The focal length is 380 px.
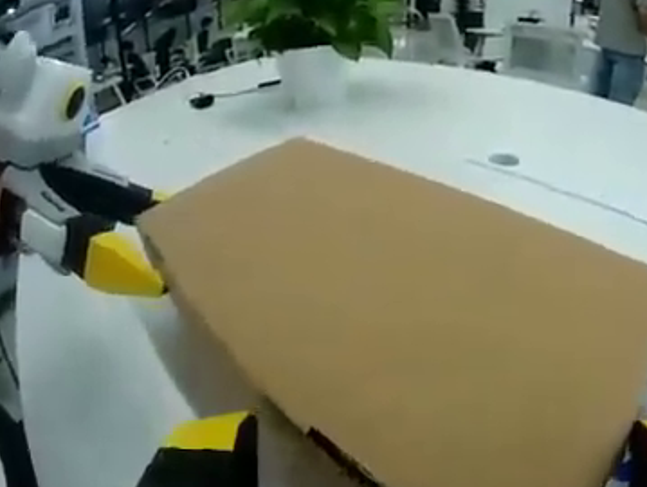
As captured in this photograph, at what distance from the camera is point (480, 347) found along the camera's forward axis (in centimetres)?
11.3

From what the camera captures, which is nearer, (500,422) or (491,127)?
(500,422)

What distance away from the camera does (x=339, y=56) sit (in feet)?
2.23

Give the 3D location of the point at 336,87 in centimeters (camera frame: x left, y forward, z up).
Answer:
(-1.2, 73.2, 31.5)

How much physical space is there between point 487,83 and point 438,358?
0.93 meters

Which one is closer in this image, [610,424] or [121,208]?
[610,424]

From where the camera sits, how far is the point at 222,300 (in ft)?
0.52

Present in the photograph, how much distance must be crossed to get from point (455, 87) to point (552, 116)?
276mm

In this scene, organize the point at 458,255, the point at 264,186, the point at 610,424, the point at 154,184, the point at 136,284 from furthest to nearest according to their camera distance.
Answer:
the point at 154,184
the point at 264,186
the point at 136,284
the point at 458,255
the point at 610,424

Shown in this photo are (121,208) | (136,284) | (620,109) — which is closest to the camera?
(136,284)

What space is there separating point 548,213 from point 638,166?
0.24 meters

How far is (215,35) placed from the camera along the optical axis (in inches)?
210.00

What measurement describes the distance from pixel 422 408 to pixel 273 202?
147 mm

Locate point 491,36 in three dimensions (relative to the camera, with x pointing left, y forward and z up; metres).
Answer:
(-1.385, 2.828, 1.905)

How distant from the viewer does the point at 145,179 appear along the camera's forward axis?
574 mm

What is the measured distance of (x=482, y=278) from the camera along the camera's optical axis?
0.14 m

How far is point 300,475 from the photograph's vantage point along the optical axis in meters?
0.18

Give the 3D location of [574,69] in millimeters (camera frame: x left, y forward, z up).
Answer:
(-1570, 1923, 1204)

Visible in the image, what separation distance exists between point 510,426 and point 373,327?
0.189 ft

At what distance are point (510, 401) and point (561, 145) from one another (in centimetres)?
52.2

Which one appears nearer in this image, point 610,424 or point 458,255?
point 610,424

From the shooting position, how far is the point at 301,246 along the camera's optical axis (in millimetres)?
177

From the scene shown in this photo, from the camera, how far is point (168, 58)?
208.62 inches
